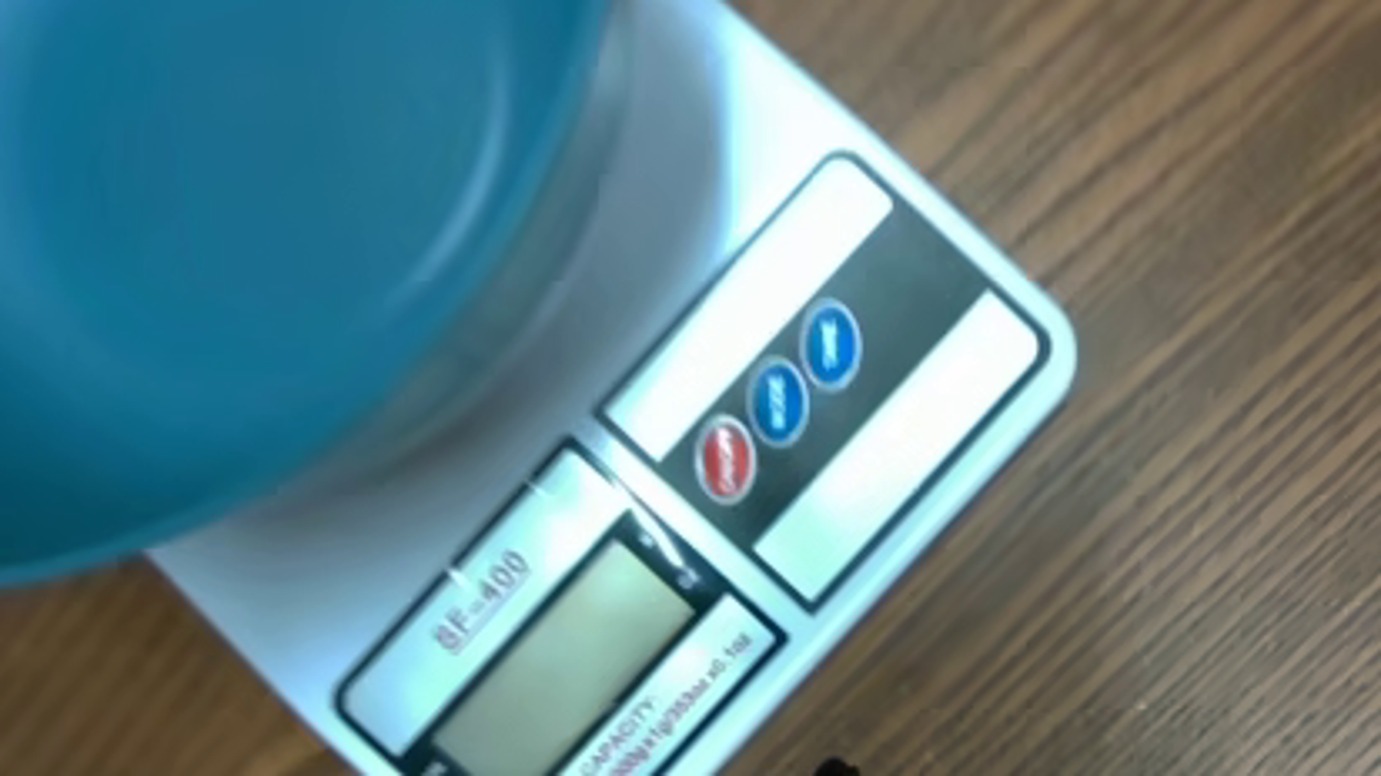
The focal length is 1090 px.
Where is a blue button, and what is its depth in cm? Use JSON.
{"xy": [830, 349], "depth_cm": 20.0}
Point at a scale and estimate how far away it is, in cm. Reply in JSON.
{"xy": [533, 617], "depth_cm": 20.0}
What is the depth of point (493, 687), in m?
0.200
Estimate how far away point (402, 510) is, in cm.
20.1
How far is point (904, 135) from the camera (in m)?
0.221
